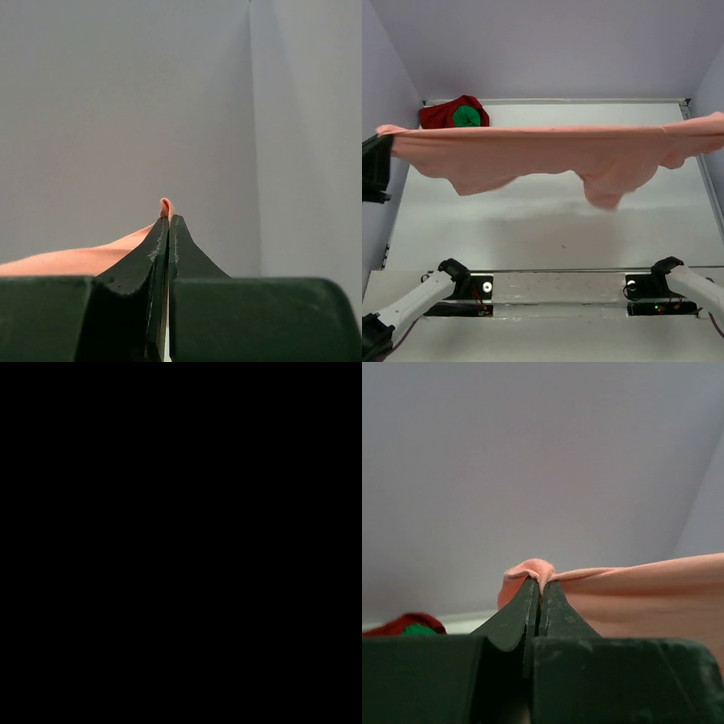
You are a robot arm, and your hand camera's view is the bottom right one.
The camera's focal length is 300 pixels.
the pink cloth at x=675, y=596 distance from the spot at x=649, y=537 (centimetres): 104
sensor-to-spot at x=549, y=460 distance (centimetres): 82
depth reading for the pink cloth at x=675, y=596 (centimetres): 16
the spot at x=503, y=477 z-depth (centimetres): 80
camera depth of the spot at x=543, y=473 (centimetres): 83
the spot at x=649, y=537/the spot at x=401, y=600 farther from lens: spot at x=649, y=537
the spot at x=495, y=392/the spot at x=663, y=457 farther from lens: spot at x=663, y=457
